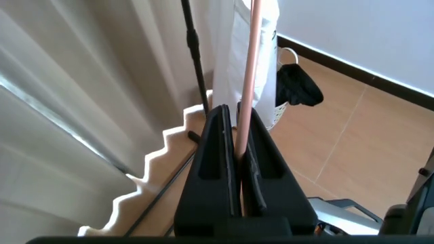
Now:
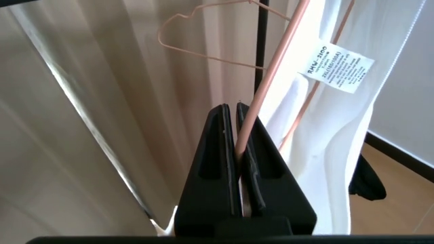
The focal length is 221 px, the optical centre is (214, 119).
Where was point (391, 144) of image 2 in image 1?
[327, 55]
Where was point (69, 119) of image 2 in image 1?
out of view
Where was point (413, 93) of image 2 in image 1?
out of view
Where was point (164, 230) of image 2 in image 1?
[142, 179]
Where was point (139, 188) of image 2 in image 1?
[103, 146]
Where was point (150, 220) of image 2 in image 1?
[126, 175]
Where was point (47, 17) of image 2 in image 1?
out of view
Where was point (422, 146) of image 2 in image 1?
[351, 51]
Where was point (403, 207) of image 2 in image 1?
[339, 106]
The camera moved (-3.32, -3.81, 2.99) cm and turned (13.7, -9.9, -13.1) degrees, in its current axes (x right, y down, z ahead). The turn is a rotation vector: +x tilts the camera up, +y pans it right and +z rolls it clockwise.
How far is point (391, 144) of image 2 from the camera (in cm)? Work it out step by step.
In image 1: (327, 55)
Lens distortion: small
Corrected for the turn = (327, 55) rotated by (-13.7, 9.9, 13.1) degrees = (383, 139)
Shift in x = 383 - 391 = -8 px, too small to triangulate
Estimated depth ≈ 130.1 cm
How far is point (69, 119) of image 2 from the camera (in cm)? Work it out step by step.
In image 1: out of view, so can't triangulate
Estimated depth ≈ 56.4 cm
